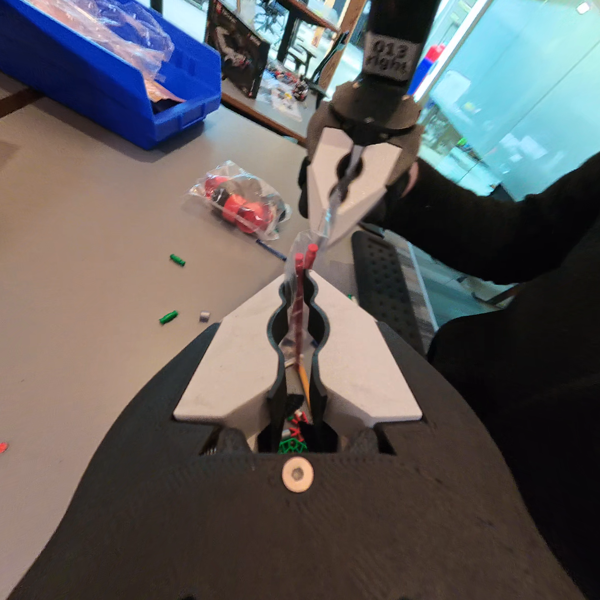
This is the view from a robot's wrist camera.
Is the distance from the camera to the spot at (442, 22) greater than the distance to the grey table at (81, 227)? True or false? true
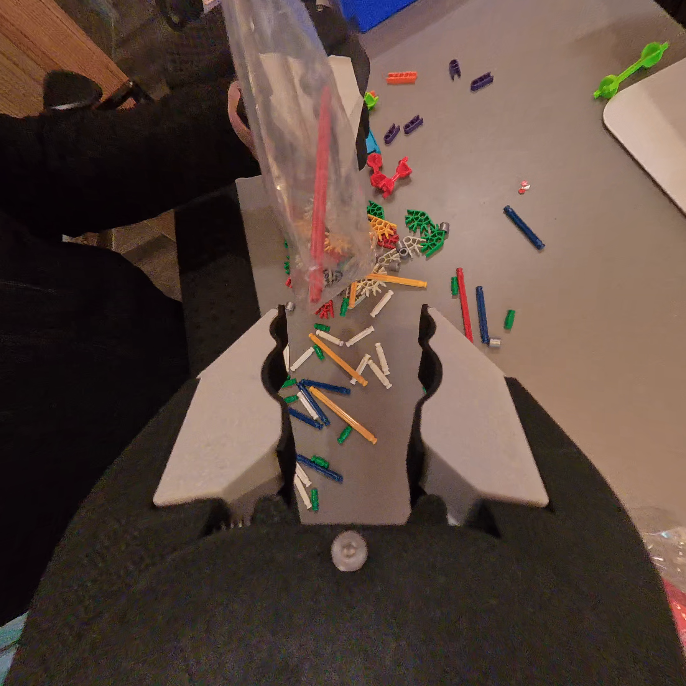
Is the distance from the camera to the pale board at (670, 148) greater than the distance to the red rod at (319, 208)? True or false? true
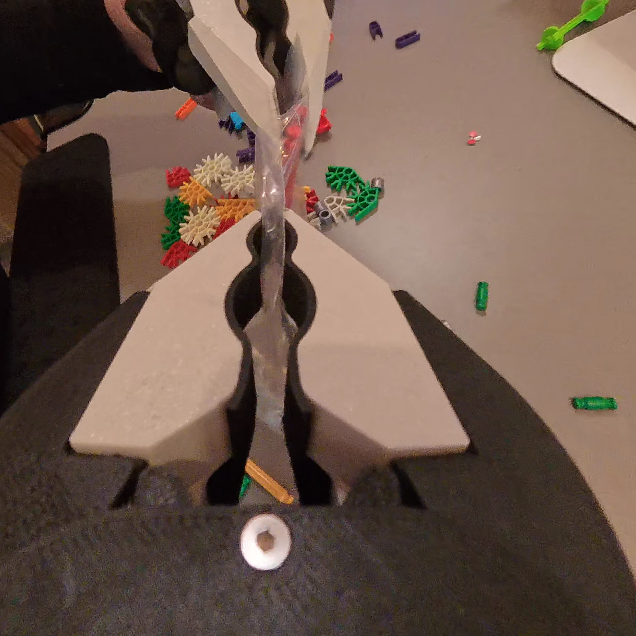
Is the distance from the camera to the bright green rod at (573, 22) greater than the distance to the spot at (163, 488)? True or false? true
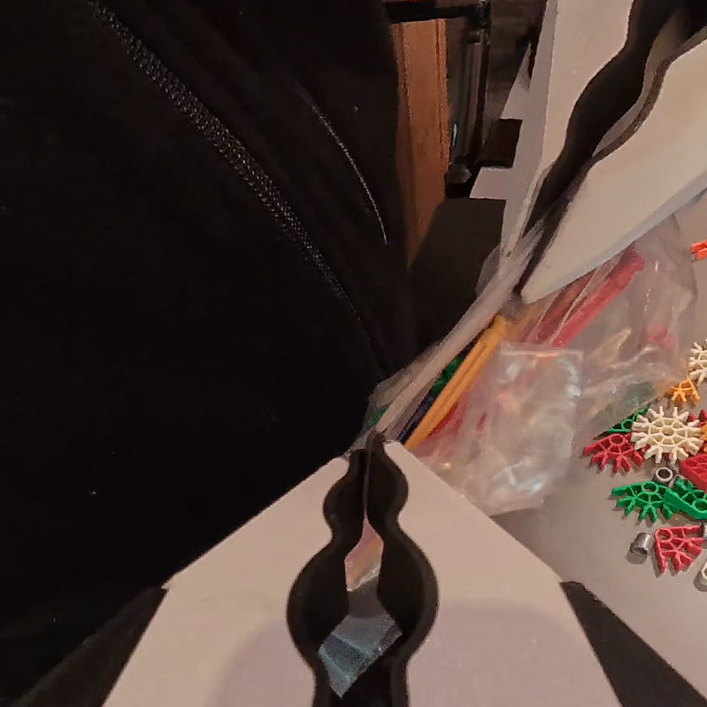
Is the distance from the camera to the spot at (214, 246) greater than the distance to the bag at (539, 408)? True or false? true
